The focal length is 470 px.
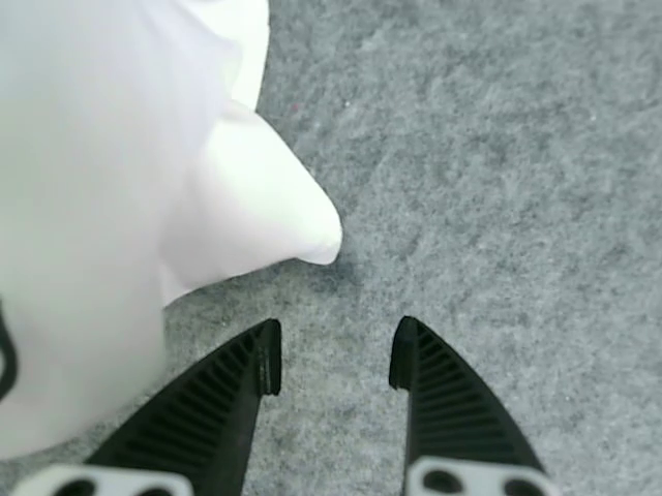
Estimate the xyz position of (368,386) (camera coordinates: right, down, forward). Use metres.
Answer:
(0.015, 0.048, 0.156)

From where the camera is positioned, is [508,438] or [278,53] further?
[278,53]

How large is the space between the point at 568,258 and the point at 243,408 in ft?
0.352

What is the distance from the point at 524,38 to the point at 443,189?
0.047 m

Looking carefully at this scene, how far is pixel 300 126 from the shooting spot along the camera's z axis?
5.56 inches

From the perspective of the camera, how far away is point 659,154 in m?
0.138

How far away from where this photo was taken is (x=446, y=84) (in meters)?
0.137

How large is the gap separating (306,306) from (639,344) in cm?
10.6

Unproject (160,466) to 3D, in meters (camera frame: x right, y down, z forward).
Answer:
(-0.027, 0.038, 0.079)

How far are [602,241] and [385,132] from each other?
74mm

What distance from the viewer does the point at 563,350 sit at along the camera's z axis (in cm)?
15.1

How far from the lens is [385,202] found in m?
0.145

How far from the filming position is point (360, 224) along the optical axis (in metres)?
0.146

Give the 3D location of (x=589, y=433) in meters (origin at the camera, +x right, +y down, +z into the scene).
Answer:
(0.088, 0.063, 0.156)

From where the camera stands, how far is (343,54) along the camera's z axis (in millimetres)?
137

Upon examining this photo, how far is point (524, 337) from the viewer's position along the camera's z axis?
5.93 inches

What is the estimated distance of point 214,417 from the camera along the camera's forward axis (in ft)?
0.297

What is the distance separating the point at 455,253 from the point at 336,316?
4.3 cm

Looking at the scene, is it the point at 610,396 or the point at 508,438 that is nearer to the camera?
the point at 508,438

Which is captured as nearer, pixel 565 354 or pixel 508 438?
pixel 508 438

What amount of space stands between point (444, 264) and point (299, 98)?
2.66 inches
